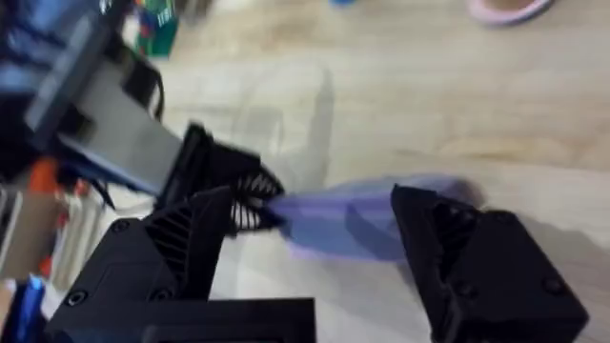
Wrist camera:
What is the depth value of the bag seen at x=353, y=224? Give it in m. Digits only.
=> 0.308
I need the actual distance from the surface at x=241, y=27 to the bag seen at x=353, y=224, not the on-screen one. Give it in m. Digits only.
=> 0.448
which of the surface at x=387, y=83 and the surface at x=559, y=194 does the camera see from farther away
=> surface at x=387, y=83
